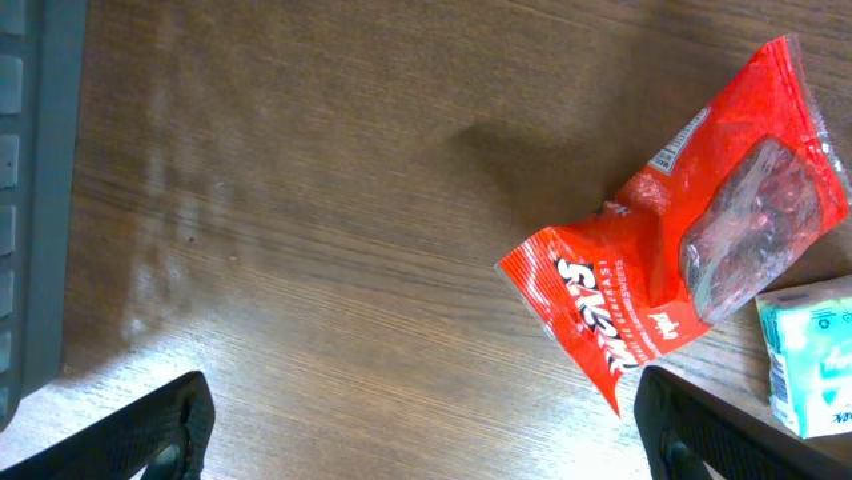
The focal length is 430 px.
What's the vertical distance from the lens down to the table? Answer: 0.242 metres
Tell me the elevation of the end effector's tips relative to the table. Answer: 0.157 metres
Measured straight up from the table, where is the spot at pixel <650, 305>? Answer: 0.057 metres
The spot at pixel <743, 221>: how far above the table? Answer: 0.052 metres
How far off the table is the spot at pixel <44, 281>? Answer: 0.018 metres
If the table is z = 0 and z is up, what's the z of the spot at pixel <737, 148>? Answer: 0.050 metres
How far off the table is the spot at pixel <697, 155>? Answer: 0.044 metres
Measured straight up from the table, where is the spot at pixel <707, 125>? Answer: 0.044 metres
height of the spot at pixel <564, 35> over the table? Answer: 0.000 metres
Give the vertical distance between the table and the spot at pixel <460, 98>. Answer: 0.000 metres
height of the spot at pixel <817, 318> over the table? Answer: 0.027 metres
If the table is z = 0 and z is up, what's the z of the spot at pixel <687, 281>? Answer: 0.055 metres
